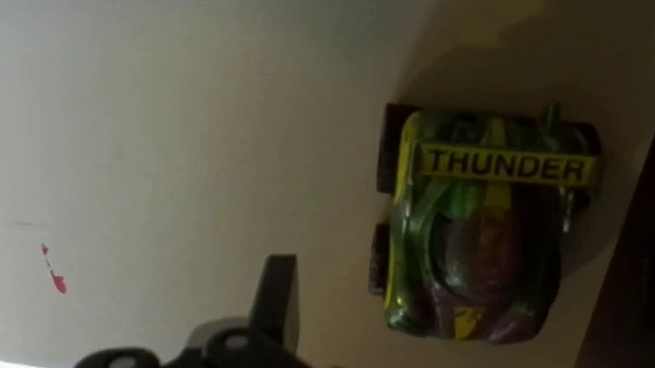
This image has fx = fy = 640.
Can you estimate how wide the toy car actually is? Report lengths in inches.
2.1 inches
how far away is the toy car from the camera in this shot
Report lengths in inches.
7.1 inches
